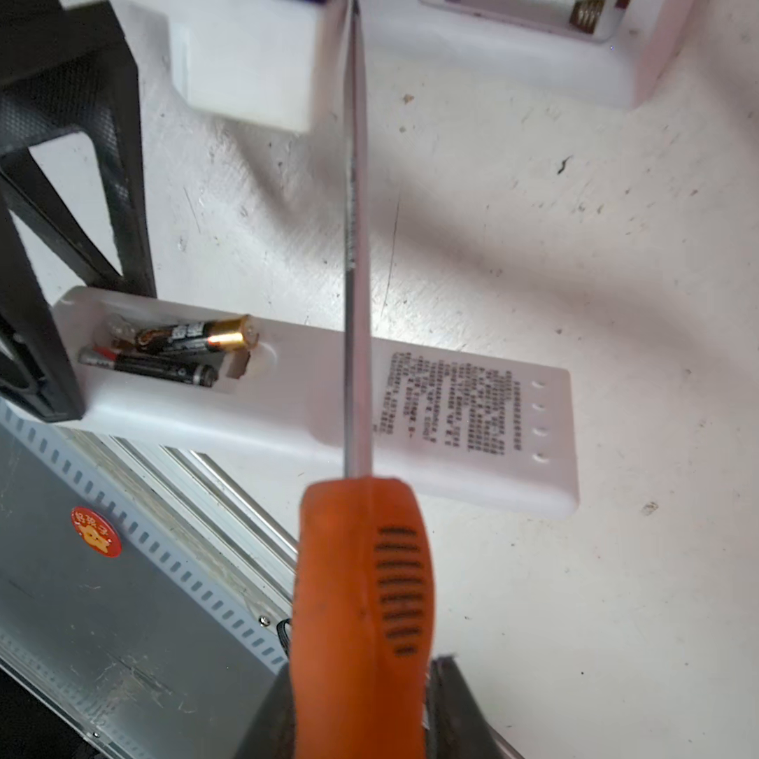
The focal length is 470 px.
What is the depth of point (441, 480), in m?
0.137
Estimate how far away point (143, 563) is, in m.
0.383
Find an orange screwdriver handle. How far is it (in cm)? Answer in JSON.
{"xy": [363, 607], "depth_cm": 6.3}
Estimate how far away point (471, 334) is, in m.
0.208
